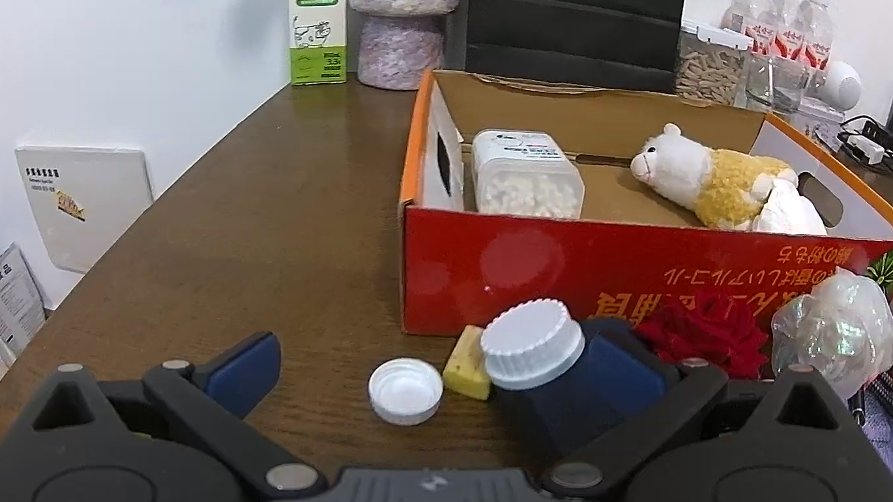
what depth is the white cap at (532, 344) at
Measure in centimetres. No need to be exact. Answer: around 18cm
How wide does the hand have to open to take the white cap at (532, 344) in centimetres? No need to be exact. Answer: around 4cm
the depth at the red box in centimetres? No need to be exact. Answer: around 20cm
